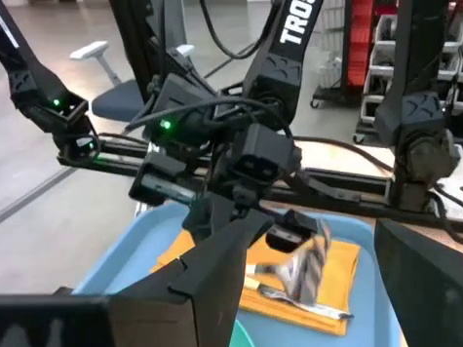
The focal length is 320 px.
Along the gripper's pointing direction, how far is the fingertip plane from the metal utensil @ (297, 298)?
0.174 m

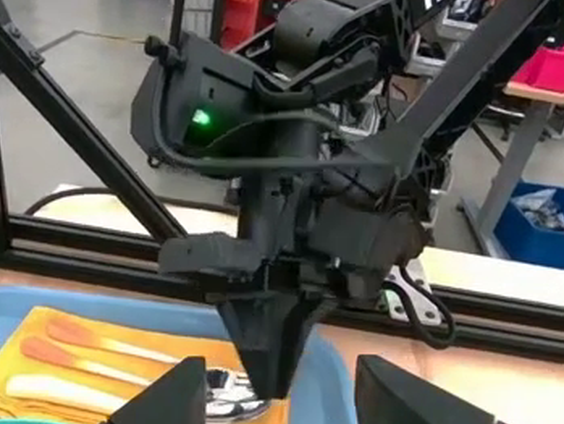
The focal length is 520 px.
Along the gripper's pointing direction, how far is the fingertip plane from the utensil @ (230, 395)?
0.249 m

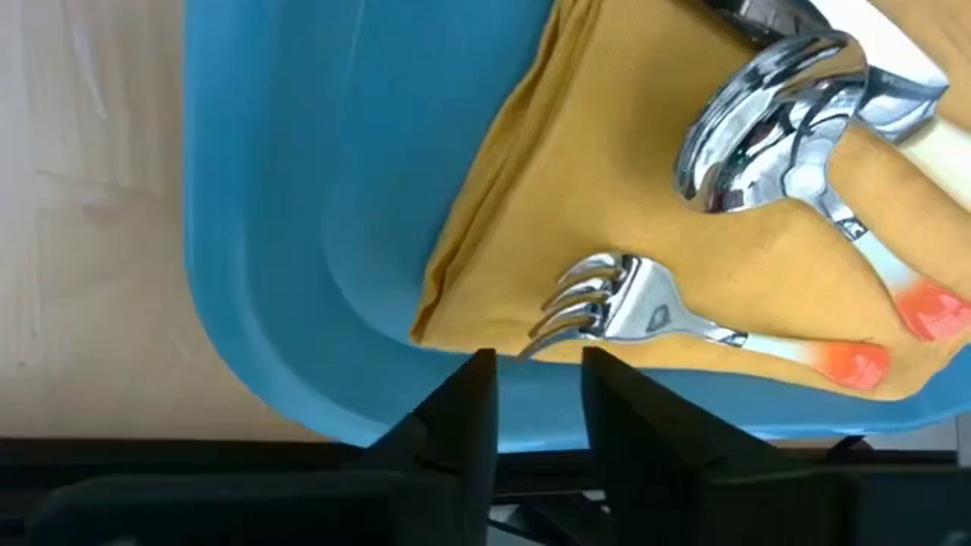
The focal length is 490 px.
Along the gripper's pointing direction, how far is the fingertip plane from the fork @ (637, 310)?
0.016 m

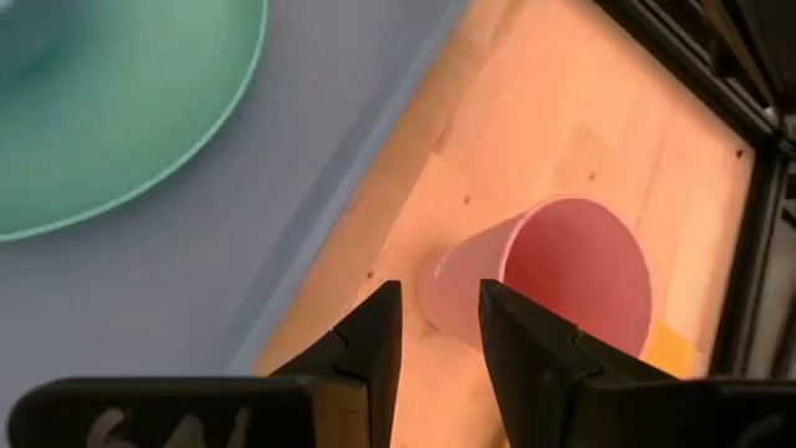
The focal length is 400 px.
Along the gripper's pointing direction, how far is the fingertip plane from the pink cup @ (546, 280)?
0.094 m

